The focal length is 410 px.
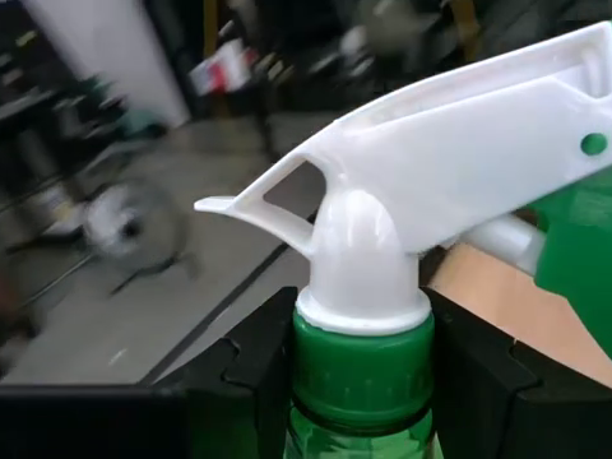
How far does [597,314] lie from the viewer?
9.2 centimetres

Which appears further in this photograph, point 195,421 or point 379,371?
point 379,371

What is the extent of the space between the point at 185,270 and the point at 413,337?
96.04 inches

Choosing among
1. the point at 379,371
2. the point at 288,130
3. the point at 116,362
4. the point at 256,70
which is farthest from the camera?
the point at 288,130

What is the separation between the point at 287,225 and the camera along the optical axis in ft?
0.328

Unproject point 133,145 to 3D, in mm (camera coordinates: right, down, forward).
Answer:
(-1864, -901, 4496)

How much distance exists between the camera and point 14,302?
7.674 ft

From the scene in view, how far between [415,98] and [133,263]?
2413 mm

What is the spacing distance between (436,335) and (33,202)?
379.6 cm

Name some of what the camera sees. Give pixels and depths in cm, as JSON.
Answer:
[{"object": "green collar", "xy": [358, 375], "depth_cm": 7.6}]

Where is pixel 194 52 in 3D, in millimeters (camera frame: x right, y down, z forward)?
(-1149, -1822, 4286)

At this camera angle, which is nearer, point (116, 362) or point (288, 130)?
point (116, 362)

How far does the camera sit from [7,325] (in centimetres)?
228.7

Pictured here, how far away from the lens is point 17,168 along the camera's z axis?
121.69 inches

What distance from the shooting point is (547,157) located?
0.075m

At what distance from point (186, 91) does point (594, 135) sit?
4956 millimetres

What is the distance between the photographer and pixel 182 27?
4165 mm

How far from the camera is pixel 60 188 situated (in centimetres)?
327.4
